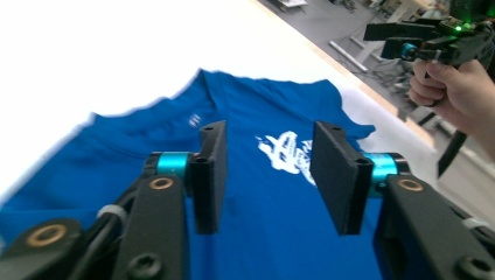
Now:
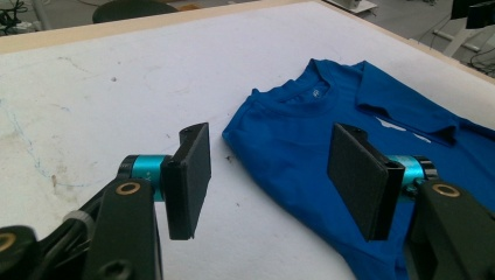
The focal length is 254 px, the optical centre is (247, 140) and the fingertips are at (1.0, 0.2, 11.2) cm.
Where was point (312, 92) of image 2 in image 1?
[188, 119]
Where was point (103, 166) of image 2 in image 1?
out of view
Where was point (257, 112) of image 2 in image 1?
[88, 154]
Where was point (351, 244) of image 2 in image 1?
out of view
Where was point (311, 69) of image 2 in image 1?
[199, 83]
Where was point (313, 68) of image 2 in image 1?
[201, 81]
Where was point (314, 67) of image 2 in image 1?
[203, 80]
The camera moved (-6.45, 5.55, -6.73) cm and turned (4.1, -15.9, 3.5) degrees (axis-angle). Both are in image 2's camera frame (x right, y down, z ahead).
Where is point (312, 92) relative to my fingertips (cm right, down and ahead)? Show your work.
Match in image 1: (188, 119)
Lens distortion: small
With the camera's turn undone = (188, 119) rotated by (-4.1, 15.9, -3.5) degrees = (259, 139)
Disparity in x = 259 − 312 = -53 px
Pixels from centre = 259 − 247 = 12 px
Depth = (focal length × move right − pixels from centre × move ahead) ÷ disparity = (254 × (-6.45) − 12 × (-6.73)) ÷ (-53) = (-1638.3 − (-80.76)) ÷ (-53) = -1557.54 ÷ (-53) = 29.4 cm
Right of the camera = (x − centre x) × depth ÷ focal length = (312 − 247) × 29.4 ÷ 254 = 7.5 cm
Down from the camera = (y − centre y) × depth ÷ focal length = (92 − 140) × 29.4 ÷ 254 = -5.6 cm
Offset = (right, down, depth) − fingertips = (7.5, -5.6, 29.4) − (1.0, 0.2, 11.2) = (6.5, -5.8, 18.2) cm
Is that point where the fingertips would close? no
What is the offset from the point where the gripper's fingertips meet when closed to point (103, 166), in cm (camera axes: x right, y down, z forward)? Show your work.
Match in image 1: out of view, so can't triangulate
Estimated depth ≈ 19.2 cm
Right of the camera = (x − centre x) × depth ÷ focal length = (103 − 247) × 19.2 ÷ 254 = -10.9 cm
Down from the camera = (y − centre y) × depth ÷ focal length = (166 − 140) × 19.2 ÷ 254 = 2.0 cm
Offset = (right, down, depth) − fingertips = (-10.9, 2.0, 19.2) − (1.0, 0.2, 11.2) = (-11.9, 1.8, 8.0) cm
Is that point where the fingertips would close? no
